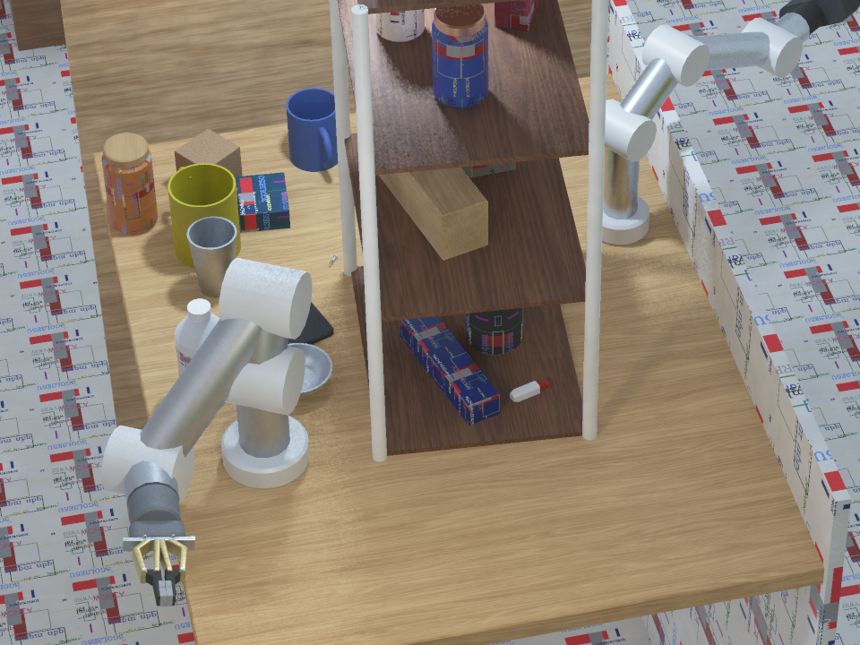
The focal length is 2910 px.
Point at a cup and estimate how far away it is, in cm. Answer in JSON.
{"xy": [211, 252], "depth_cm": 387.3}
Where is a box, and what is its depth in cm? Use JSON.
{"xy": [262, 202], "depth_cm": 403.4}
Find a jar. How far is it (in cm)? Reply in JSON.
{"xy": [460, 55], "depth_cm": 341.1}
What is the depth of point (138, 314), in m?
3.920
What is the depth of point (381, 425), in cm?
366.5
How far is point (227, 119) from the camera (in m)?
4.352
